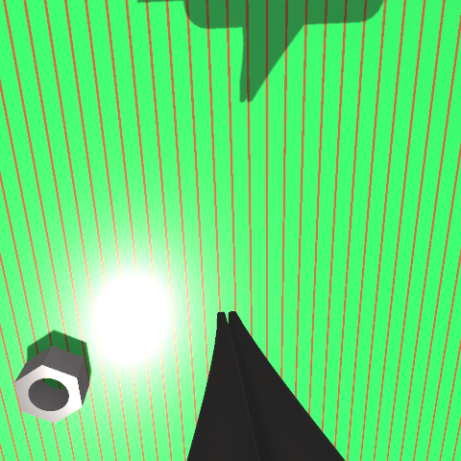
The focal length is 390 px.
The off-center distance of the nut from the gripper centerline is 8.6 cm left.
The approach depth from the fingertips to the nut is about 8.3 cm.
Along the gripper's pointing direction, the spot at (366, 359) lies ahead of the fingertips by 9.0 cm.
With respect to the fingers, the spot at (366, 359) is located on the right.
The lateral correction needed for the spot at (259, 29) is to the right.
